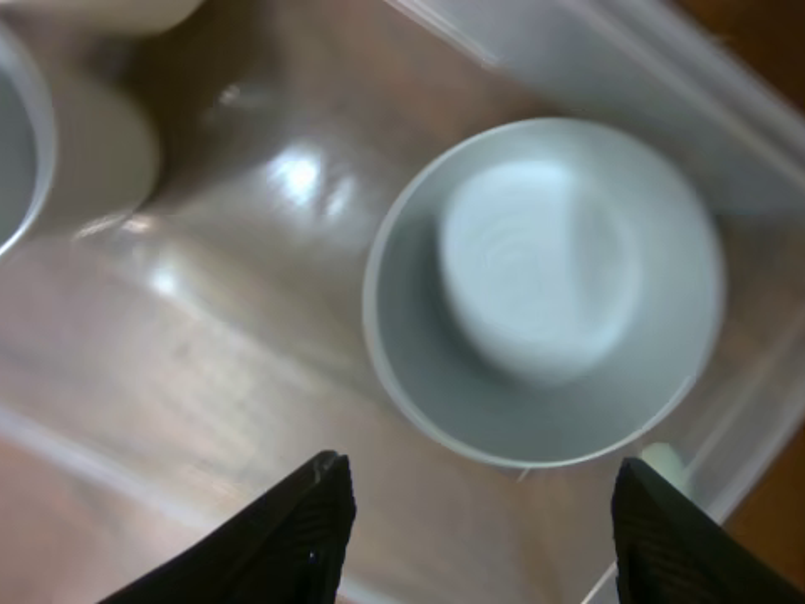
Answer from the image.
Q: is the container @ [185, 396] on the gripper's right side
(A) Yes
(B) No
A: (B) No
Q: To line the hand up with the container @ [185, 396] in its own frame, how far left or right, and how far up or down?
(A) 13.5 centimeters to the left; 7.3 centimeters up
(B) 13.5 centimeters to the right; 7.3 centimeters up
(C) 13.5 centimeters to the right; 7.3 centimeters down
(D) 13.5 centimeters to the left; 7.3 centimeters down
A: (D) 13.5 centimeters to the left; 7.3 centimeters down
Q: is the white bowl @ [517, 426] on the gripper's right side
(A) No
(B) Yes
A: (B) Yes
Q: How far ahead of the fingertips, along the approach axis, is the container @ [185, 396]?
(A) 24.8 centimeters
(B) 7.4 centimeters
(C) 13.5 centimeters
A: (C) 13.5 centimeters
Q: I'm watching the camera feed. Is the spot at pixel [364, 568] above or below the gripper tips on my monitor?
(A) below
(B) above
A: (A) below
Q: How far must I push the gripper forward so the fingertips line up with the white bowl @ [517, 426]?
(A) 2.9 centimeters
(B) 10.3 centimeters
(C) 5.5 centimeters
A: (B) 10.3 centimeters
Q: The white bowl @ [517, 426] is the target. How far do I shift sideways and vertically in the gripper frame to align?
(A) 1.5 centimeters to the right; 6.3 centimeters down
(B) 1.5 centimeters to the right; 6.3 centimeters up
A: (A) 1.5 centimeters to the right; 6.3 centimeters down
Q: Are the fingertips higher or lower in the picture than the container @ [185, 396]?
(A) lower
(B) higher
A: (A) lower
